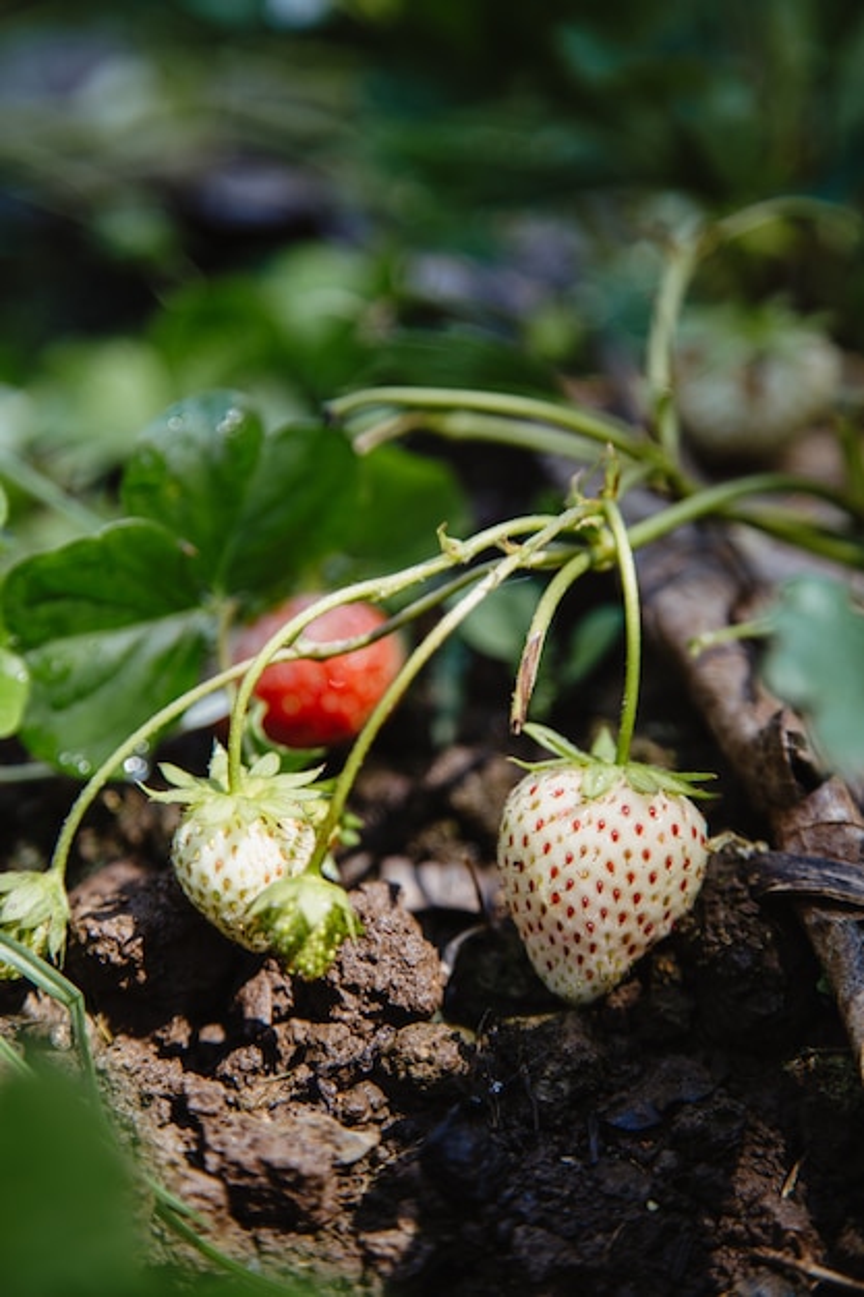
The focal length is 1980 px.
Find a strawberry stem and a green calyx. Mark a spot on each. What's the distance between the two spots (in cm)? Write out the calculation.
Strawberry stem: at (423, 659), depth ≈ 28.6 cm
Green calyx: at (612, 767), depth ≈ 28.3 cm
Difference in the image plane ≈ 3.1 cm
Depth difference = 28.6 - 28.3 = 0.3 cm
Total distance = √(difference in the image plane² + depth difference²) = √(3.1² + 0.3²) = 3.1 cm
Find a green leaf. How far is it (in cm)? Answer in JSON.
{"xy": [243, 492], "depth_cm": 33.7}
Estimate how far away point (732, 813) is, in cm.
32.1
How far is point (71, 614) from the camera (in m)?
0.326
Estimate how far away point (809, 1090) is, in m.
0.280
